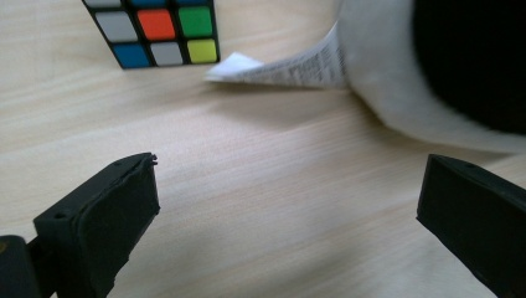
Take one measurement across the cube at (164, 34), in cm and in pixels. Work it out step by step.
True size: about 5.5 cm
Edge pixels: (103, 34), (217, 34)
Size in the image = 217 - 103 = 114 px
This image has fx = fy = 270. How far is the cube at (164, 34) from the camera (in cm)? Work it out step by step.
Distance = focal length * true size / size in the image = 270 * 5.5 / 114 = 13.0 cm
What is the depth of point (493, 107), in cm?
8.2
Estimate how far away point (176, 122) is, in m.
0.138
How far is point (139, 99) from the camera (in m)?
0.144
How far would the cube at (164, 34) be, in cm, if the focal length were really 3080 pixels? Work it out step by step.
Distance = focal length * true size / size in the image = 3080 * 5.5 / 114 = 148.6 cm
